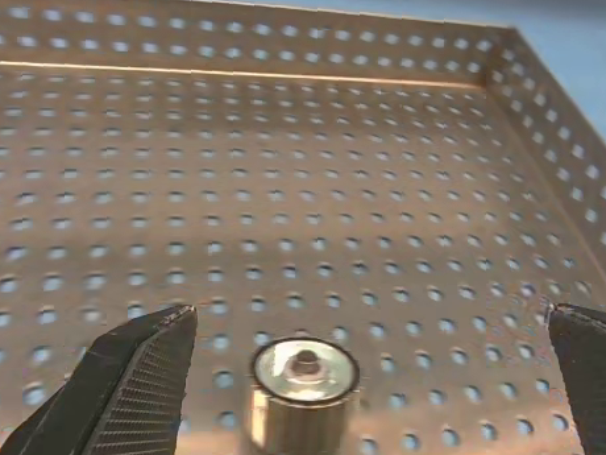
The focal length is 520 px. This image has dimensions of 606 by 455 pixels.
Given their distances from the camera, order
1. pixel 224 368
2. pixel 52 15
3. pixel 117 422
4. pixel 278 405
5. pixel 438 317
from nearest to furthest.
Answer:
pixel 117 422
pixel 278 405
pixel 224 368
pixel 438 317
pixel 52 15

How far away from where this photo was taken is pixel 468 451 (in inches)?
6.95

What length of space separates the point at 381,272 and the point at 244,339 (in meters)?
0.071

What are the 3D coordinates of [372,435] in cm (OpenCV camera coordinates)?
(2.4, 7.2, 17.5)

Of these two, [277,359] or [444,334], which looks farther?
[444,334]

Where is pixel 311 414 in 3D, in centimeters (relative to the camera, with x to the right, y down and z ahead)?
(0.3, 5.8, 15.8)

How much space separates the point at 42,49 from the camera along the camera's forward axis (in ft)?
0.933

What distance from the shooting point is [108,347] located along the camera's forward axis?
7.7 centimetres

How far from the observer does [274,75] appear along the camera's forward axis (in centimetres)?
32.3

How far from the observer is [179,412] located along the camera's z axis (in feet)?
0.299

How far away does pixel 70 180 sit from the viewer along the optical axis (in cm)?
23.9

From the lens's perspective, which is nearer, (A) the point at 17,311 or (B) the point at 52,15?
(A) the point at 17,311

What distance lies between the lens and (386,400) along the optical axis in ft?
0.610

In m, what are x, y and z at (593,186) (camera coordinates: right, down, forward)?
(0.151, -0.021, 0.268)

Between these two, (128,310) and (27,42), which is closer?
(128,310)

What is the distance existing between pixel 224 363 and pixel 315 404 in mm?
44

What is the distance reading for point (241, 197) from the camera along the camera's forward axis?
0.251 m

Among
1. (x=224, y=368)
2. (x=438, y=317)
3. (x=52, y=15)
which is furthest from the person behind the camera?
(x=52, y=15)

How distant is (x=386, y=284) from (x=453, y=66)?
185 mm

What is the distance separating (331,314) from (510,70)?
222 millimetres

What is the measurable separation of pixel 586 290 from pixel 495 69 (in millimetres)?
171

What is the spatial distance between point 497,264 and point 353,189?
79mm

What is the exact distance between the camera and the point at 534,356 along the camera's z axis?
210 millimetres
